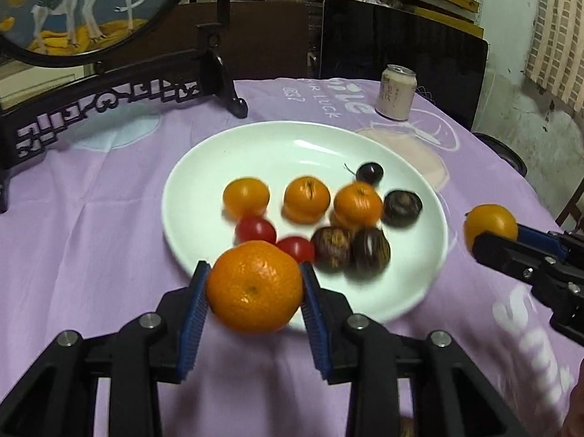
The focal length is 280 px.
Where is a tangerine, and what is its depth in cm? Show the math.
Position in the image: (253, 284)
Endpoints: (215, 262), (293, 314)
Size in pixels = √((293 − 215)² + (314 − 262)²) = 94 px
Real size ≈ 3.6 cm
Depth = focal length × real size ÷ size in pixels = 280 × 3.6 ÷ 94 = 10.7 cm
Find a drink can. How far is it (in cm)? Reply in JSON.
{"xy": [397, 91], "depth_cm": 40.8}
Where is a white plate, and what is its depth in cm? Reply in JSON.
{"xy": [274, 153], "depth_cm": 32.1}
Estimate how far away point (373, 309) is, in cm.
17.1
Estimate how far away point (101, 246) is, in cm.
22.5
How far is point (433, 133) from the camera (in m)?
0.411
